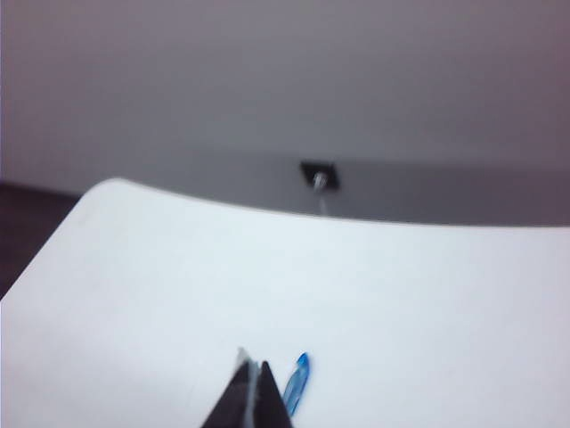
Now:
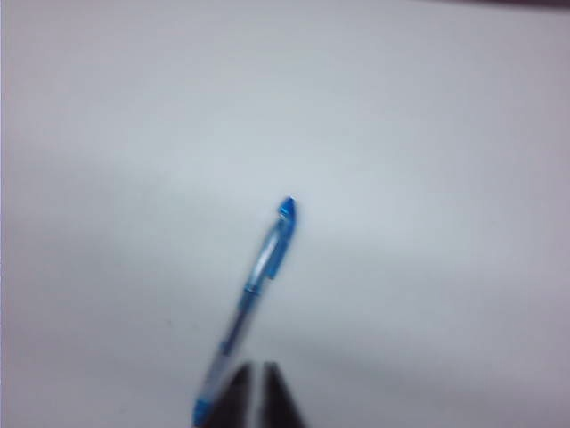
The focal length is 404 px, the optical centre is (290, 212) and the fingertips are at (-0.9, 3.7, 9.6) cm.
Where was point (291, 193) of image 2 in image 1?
[306, 350]
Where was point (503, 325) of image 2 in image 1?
out of view
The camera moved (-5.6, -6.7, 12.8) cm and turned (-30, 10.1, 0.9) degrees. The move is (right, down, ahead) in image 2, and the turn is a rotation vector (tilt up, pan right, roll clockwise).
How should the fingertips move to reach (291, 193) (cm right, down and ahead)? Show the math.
In image 1: (306, 350)
Lens distortion: small
With the camera's turn undone = (306, 350) rotated by (30, -10.1, -0.9) degrees = (234, 132)
Parallax in y = 132 - 193 = -61 px
Pixels from centre = 132 - 212 = -80 px
Depth = (focal length * move down - pixels from centre * move ahead) / parallax = (404 * (-6.7) - (-80) * 12.8) / (-61) = (-2706.8 - (-1024)) / (-61) = -1682.8 / (-61) = 27.6 cm
Right of the camera = (x - centre x) * depth / focal length = (291 - 290) * 27.6 / 404 = 0.1 cm
Down from the camera = (y - centre y) * depth / focal length = (193 - 212) * 27.6 / 404 = -1.3 cm
Offset = (right, down, depth) - fingertips = (0.1, -1.3, 27.6) - (-0.9, 3.7, 9.6) = (1.0, -5.0, 18.0) cm
Between the fingers? no
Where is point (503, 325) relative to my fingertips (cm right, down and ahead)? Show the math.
In image 1: out of view, so can't triangulate
Depth by eye ~ 24.1 cm
Right of the camera = (x - centre x) * depth / focal length = (503 - 290) * 24.1 / 404 = 12.7 cm
Down from the camera = (y - centre y) * depth / focal length = (325 - 212) * 24.1 / 404 = 6.7 cm
Offset = (right, down, depth) - fingertips = (12.7, 6.7, 24.1) - (-0.9, 3.7, 9.6) = (13.6, 3.0, 14.5) cm
Between the fingers? no
